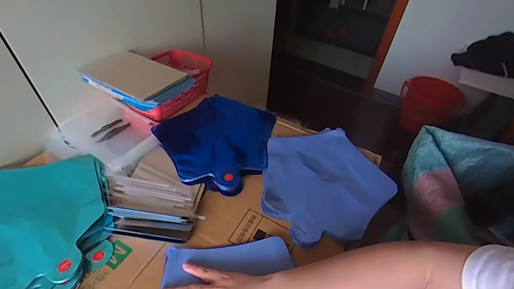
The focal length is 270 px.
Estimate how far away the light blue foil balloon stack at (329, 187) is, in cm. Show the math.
Edges: (262, 189), (398, 189)
Physical span ≈ 24.2 cm
Span in pixels = 398 - 262 = 136 px
Distance = focal length × physical span / span in pixels = 270 × 24.2 / 136 = 48.0 cm
